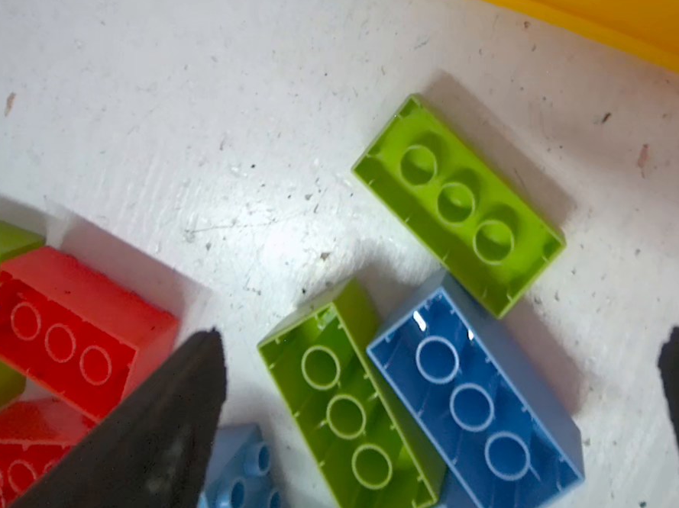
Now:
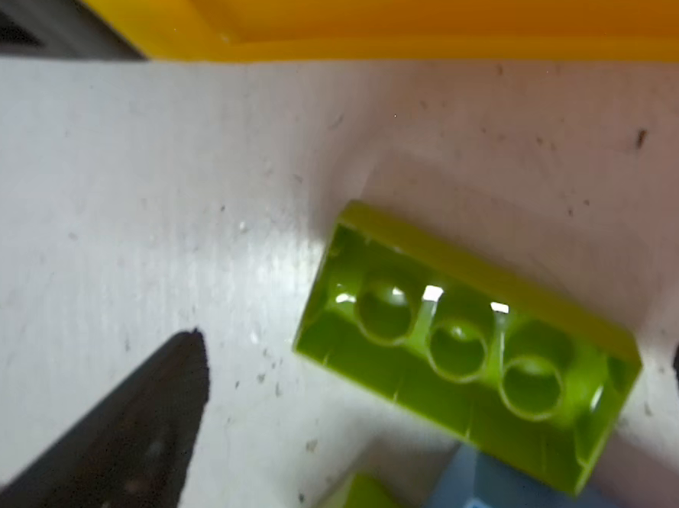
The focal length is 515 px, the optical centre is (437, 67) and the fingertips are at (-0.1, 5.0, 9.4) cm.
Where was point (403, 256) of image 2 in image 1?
[439, 137]
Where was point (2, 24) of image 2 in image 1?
out of view
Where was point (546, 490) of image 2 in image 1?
[482, 309]
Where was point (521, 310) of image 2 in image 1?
[499, 195]
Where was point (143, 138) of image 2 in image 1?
[290, 11]
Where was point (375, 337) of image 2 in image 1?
[405, 181]
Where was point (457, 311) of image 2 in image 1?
[461, 181]
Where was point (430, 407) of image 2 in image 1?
[425, 235]
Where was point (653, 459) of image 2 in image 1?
[548, 329]
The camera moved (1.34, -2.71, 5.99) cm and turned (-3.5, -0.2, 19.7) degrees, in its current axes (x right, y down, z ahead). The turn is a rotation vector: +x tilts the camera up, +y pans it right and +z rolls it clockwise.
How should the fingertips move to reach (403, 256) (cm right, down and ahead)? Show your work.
Same point in image 1: (439, 137)
Lens distortion: small
Without the rotation = (439, 137) rotated by (3.5, 0.2, -19.7) degrees = (459, 101)
Parallax in y = 101 - 256 = -155 px
Pixels from centre = 101 - 67 = 34 px
Depth = (focal length × move down - pixels from centre × move ahead) / parallax = (515 × (-2.71) - 34 × 5.99) / (-155) = (-1395.65 - 203.66) / (-155) = -1599.31 / (-155) = 10.3 cm
Right of the camera ≈ -0.7 cm
Down from the camera ≈ 3.5 cm
From the fingertips = (right, down, depth) - fingertips = (-0.7, 3.5, 10.3) - (-0.1, 5.0, 9.4) = (-0.6, -1.5, 0.9) cm
If I closed now, would that point be between the fingertips? maybe
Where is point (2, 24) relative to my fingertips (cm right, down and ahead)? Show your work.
Same point in image 1: out of view, so can't triangulate
Estimated depth ≈ 8.6 cm
Right of the camera = (x - centre x) × depth / focal length = (2 - 437) × 8.6 / 515 = -7.3 cm
Down from the camera = (y - centre y) × depth / focal length = (24 - 67) × 8.6 / 515 = -0.7 cm
From the fingertips = (right, down, depth) - fingertips = (-7.3, -0.7, 8.6) - (-0.1, 5.0, 9.4) = (-7.2, -5.7, -0.8) cm
If I closed now, would that point be between the fingertips? no
